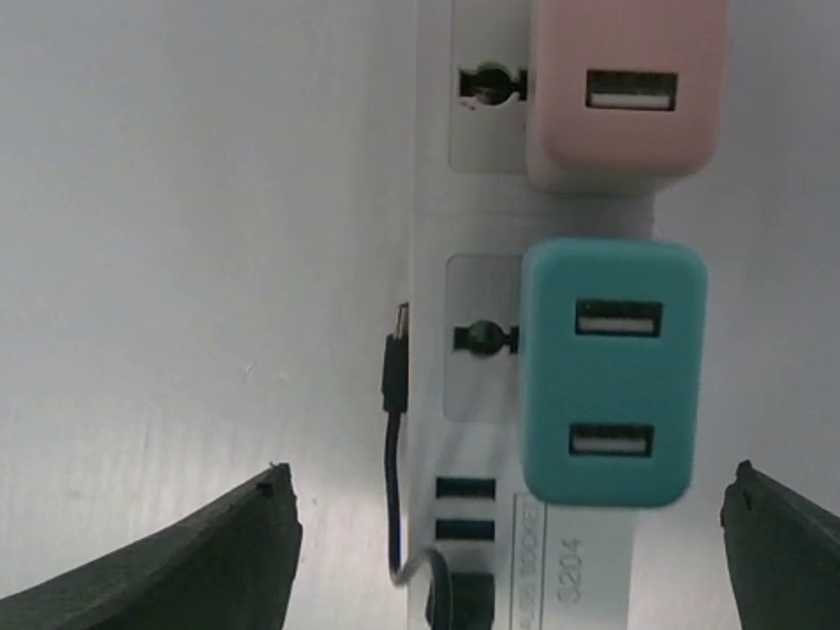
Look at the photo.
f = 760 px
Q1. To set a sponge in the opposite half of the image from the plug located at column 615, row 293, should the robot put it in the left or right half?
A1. left

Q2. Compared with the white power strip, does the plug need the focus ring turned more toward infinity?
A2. no

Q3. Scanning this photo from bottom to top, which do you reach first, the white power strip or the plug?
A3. the white power strip

